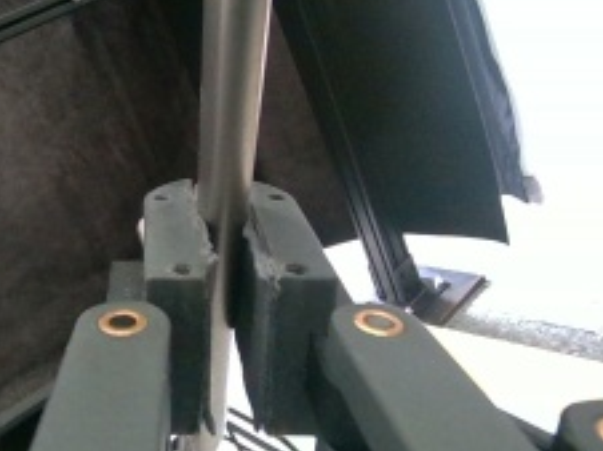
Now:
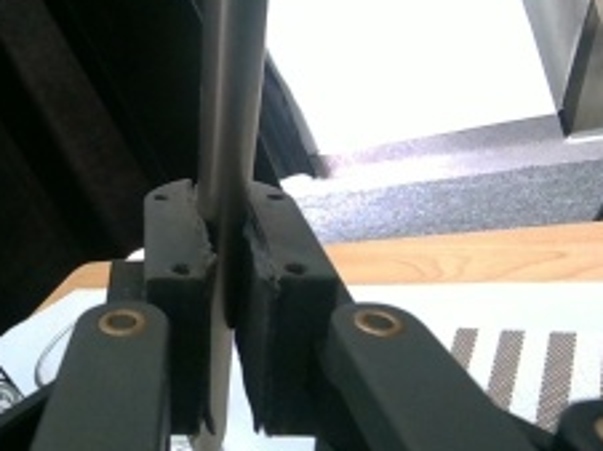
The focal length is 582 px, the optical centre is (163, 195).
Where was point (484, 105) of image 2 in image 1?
out of view
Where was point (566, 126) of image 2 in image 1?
out of view
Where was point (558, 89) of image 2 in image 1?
out of view
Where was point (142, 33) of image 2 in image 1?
[369, 17]
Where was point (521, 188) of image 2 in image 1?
out of view
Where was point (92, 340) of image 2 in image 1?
on the gripper
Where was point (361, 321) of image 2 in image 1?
on the gripper
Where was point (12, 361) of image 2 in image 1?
hidden
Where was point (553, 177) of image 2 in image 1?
out of view
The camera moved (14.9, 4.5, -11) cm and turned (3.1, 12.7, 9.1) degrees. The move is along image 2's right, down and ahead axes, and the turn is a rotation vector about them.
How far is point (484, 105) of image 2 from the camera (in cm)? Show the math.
In image 1: out of view, so can't triangulate
Estimated depth: about 160.0 cm
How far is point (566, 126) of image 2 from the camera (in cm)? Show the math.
In image 1: out of view, so can't triangulate
Estimated depth: about 151.0 cm
